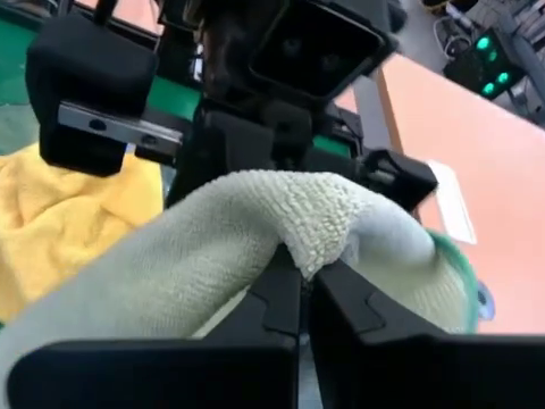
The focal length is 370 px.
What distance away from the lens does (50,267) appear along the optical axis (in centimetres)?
33.6

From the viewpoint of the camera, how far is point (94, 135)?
0.486 ft

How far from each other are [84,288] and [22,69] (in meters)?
0.490

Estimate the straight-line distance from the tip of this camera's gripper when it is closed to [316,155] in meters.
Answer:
0.075

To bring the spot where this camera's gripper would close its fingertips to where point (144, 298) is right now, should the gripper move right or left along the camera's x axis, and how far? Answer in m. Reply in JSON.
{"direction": "left", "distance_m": 0.044}

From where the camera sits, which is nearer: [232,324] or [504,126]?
[232,324]

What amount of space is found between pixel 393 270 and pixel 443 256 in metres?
0.022

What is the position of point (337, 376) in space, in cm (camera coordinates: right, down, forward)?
(1.2, 3.2, 6.9)

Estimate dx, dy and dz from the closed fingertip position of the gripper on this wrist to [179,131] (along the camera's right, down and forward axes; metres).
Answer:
(-0.046, -0.050, 0.046)

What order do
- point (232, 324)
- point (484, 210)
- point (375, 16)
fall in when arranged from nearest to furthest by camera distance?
point (232, 324) < point (375, 16) < point (484, 210)

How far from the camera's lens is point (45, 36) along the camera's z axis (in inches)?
4.78

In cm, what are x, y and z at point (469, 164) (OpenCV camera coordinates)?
(47.4, -9.7, 89.7)

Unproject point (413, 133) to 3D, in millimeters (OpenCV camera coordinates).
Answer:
(318, -160, 837)

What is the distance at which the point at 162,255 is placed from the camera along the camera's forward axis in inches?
4.25

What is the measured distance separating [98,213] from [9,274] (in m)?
0.096

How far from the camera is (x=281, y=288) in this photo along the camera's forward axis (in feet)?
0.245

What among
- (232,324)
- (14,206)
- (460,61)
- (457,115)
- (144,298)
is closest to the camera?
(232,324)

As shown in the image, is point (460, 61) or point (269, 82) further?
point (460, 61)

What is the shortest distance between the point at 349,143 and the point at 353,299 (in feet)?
2.222

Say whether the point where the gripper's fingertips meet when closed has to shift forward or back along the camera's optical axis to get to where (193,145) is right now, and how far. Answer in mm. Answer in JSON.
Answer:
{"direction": "forward", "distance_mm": 40}

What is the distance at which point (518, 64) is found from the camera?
3.022 metres

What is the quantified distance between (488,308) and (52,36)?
0.754 meters

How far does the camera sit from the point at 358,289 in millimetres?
74

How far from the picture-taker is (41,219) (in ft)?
1.126

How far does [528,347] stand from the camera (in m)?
0.034

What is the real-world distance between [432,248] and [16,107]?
49.4cm

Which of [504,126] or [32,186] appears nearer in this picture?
[32,186]
